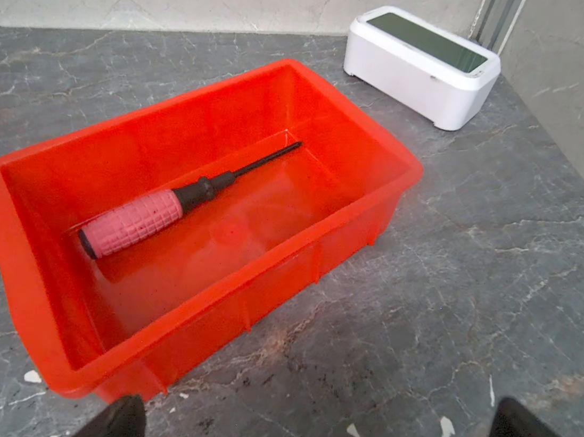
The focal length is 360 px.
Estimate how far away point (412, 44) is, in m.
0.324
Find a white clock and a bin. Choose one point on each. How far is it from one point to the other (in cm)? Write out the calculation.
White clock: pixel (421, 66), depth: about 31.3 cm
Bin: pixel (272, 286), depth: about 18.8 cm
Offset in the image plane: about 19.1 cm
Depth offset = 31.3 - 18.8 = 12.5 cm
Straight-line distance = sqrt(offset in the image plane^2 + depth offset^2) = sqrt(19.1^2 + 12.5^2) = 22.8 cm
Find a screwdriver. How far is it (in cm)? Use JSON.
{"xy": [183, 198], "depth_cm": 23.5}
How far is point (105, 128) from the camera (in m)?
0.207
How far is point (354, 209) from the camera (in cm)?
18.9
